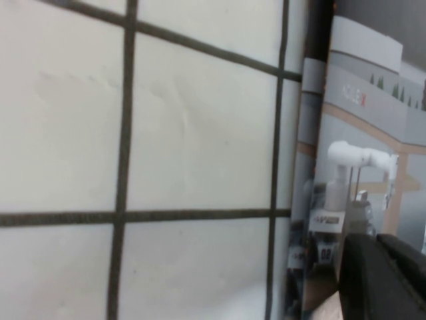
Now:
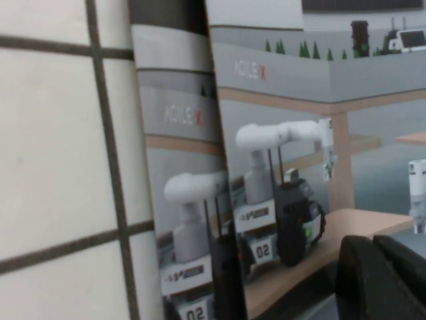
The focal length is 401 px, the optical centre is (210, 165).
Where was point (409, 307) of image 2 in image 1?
on the gripper
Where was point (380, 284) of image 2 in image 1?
on the gripper
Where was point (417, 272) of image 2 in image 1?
on the gripper
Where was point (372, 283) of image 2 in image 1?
on the gripper
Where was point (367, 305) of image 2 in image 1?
on the gripper
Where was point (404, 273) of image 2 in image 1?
on the gripper
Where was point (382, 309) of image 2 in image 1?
on the gripper
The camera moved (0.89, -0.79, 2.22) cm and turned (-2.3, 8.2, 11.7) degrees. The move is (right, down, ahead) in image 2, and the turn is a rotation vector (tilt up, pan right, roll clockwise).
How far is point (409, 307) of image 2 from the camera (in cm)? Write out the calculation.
In image 1: it moves with the camera, so can't triangulate
Depth by eye ≈ 7.6 cm
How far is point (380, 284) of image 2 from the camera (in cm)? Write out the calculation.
In image 1: it moves with the camera, so can't triangulate
Depth by eye ≈ 8.5 cm
